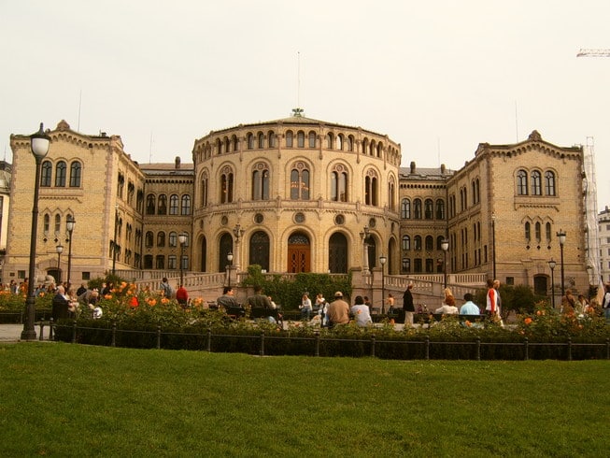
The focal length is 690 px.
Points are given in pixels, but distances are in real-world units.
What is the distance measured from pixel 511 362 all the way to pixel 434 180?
56.4 metres

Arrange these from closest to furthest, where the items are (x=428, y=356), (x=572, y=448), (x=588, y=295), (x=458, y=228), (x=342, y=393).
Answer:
(x=572, y=448) → (x=342, y=393) → (x=428, y=356) → (x=588, y=295) → (x=458, y=228)

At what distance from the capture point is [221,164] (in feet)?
201

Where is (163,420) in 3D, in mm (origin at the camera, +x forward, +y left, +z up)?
(10234, 2113, -2842)

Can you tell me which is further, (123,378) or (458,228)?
(458,228)

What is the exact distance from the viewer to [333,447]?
934 centimetres

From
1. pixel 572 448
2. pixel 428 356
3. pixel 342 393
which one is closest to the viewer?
pixel 572 448

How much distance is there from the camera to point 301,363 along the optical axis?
1515cm

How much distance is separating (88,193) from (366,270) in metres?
24.7

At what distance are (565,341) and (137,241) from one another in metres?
55.2

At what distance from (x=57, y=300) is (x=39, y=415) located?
11.7 meters

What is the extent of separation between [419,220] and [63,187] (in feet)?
113

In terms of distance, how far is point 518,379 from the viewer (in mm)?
13898

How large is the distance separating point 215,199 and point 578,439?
53113 millimetres

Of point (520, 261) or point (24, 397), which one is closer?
point (24, 397)

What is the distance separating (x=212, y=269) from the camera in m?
59.6

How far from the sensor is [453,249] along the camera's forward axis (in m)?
68.1

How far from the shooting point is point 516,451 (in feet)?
30.8

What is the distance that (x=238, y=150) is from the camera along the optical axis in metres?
60.2

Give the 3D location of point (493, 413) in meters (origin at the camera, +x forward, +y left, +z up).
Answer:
(11.10, -3.05, -2.98)

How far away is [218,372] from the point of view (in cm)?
1385

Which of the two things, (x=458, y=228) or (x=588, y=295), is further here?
(x=458, y=228)

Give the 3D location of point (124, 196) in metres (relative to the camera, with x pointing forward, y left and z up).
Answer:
(62.22, 16.31, 2.92)
